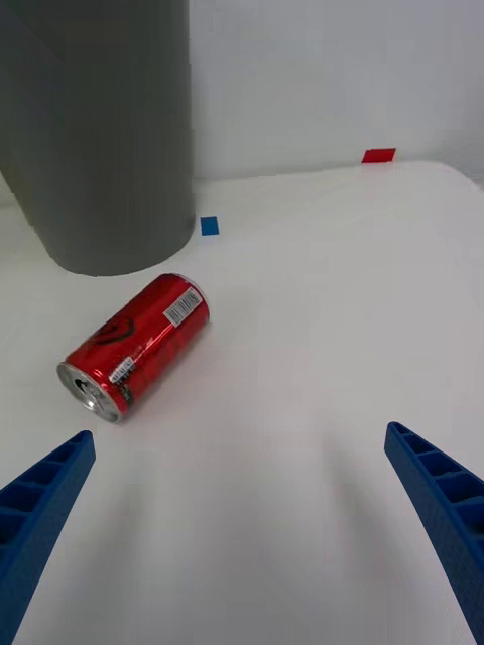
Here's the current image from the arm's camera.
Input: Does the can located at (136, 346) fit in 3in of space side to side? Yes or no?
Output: yes
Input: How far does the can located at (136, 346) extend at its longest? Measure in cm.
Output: That's around 11.1cm.
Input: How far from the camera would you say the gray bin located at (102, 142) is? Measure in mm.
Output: The gray bin located at (102, 142) sits about 278mm away.
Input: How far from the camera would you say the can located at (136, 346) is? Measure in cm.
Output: I'd estimate 24.8cm.
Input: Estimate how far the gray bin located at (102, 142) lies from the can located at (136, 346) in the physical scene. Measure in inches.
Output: I get 5.9in.
